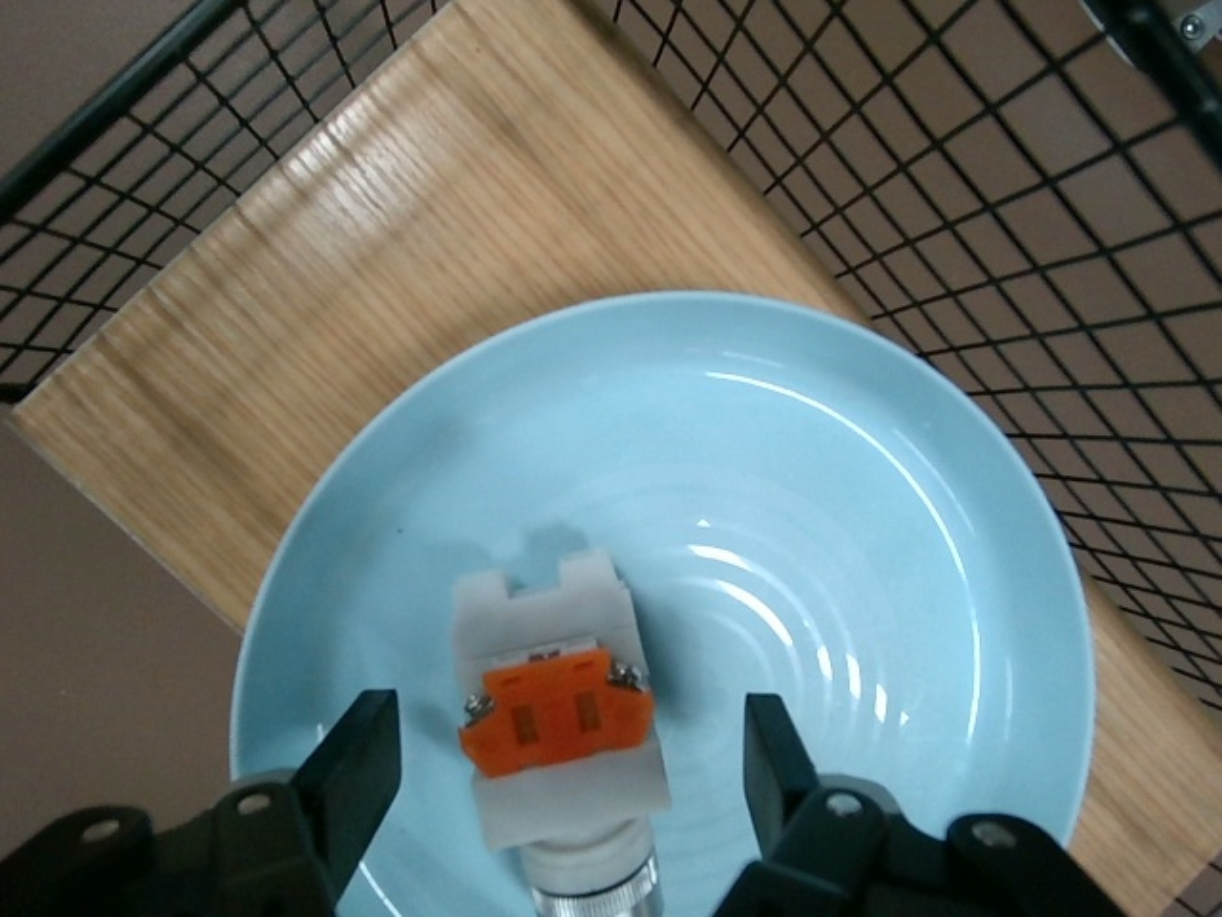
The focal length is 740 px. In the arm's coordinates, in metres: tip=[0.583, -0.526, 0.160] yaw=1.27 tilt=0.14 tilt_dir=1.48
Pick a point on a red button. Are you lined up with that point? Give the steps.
Red button: at (560, 726)
Going straight down, the gripper lands at: (570, 746)
Offset right in the picture ≈ -0.004 m
Offset up in the picture ≈ 0.017 m
Picture right, in the arm's axes = (cos(yaw), sin(yaw)) = (cos(1.27), sin(1.27)) = (0.296, 0.955)
Picture up, in the arm's axes = (-sin(yaw), cos(yaw)) = (-0.955, 0.296)
Move = offset right × picture right + offset up × picture up = -0.004 × (0.296, 0.955) + 0.017 × (-0.955, 0.296) = (-0.017, 0.001) m
Goal = tip + move = (0.583, -0.526) + (-0.017, 0.001) = (0.566, -0.525) m
Length of the move = √((-0.017)² + 0.001²) = 0.017 m
Lined up (within 0.02 m)? 0.017 < 0.02, so yes
